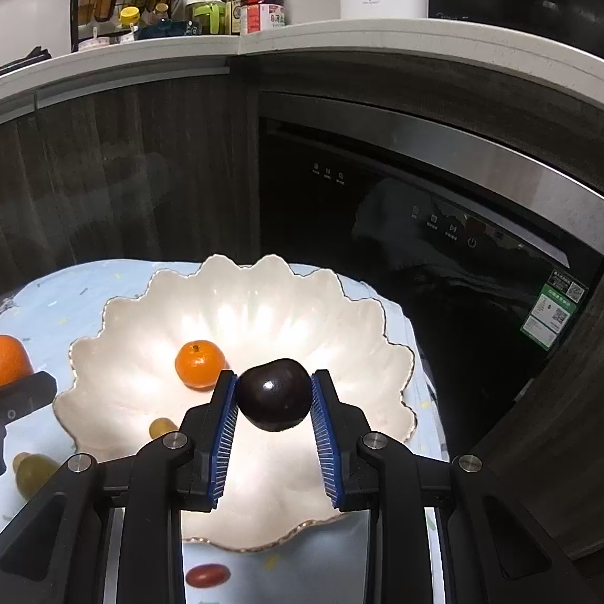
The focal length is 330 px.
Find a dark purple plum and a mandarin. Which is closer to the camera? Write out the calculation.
Dark purple plum: at (276, 395), depth: about 10.4 cm
Mandarin: at (199, 364), depth: about 27.0 cm
Compare the depths: 10.4 < 27.0
Closer to the camera: dark purple plum
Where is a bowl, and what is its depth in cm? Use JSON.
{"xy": [269, 298], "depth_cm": 33.8}
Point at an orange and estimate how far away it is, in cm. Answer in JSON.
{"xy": [1, 362], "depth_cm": 12.0}
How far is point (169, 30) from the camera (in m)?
0.460
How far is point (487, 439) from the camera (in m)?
0.347
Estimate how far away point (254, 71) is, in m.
0.503
